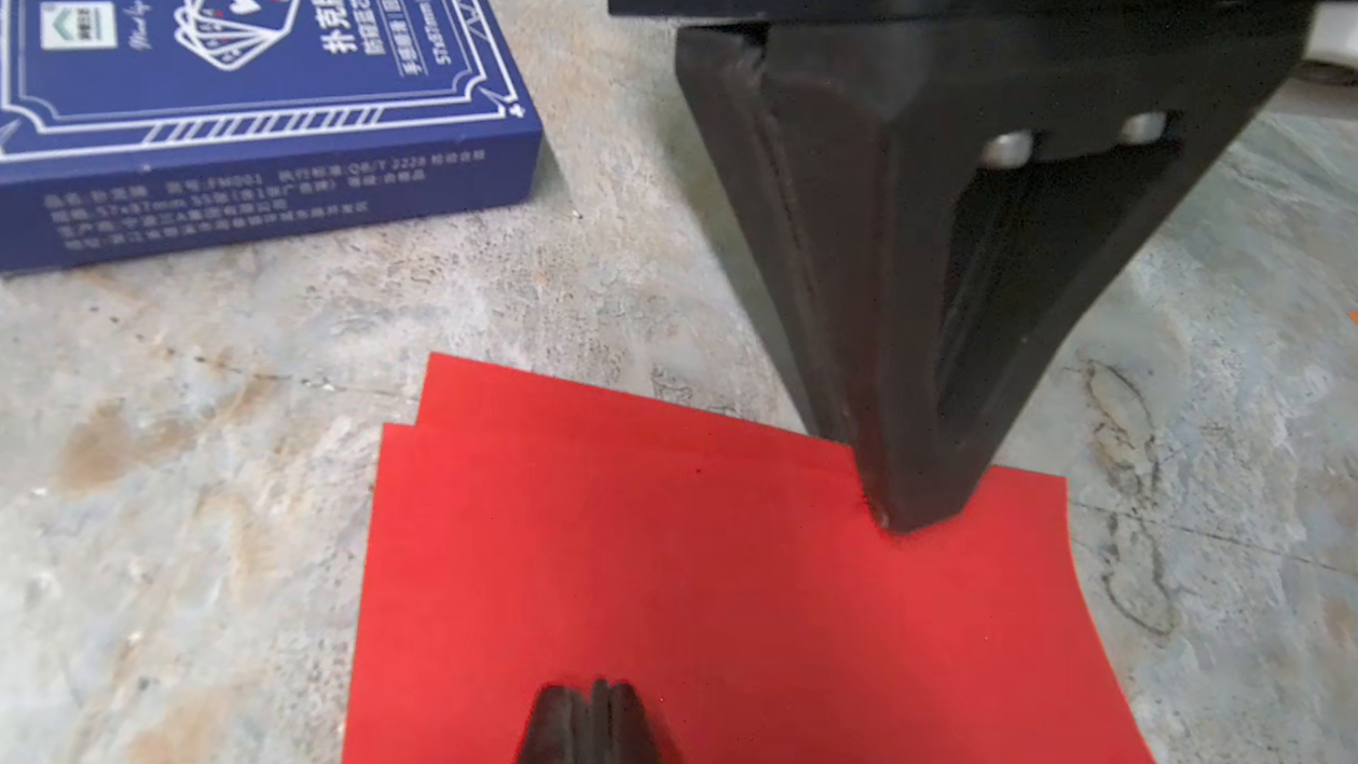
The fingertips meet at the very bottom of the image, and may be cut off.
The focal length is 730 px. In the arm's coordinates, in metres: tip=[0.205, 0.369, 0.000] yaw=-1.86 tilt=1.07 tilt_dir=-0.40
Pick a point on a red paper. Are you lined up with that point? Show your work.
Red paper: at (894, 728)
Where the gripper would land if it went straight down: (577, 746)
Gap right in the picture ~ 0.049 m
Gap up in the picture ~ 0.004 m
Picture right, in the arm's axes = (cos(yaw), sin(yaw)) = (cos(-1.86), sin(-1.86)) = (-0.285, -0.958)
Picture up, in the arm's axes = (-sin(yaw), cos(yaw)) = (0.958, -0.285)
Move = gap right * picture right + gap up * picture up = 0.049 * (-0.285, -0.958) + 0.004 * (0.958, -0.285) = (-0.010, -0.048) m
Target = tip + move = (0.205, 0.369) + (-0.010, -0.048) = (0.195, 0.321) m
Length of the move = sqrt((-0.010)**2 + (-0.048)**2) = 0.049 m
Lined up (within 0.02 m)? 0.049 >= 0.02, so no
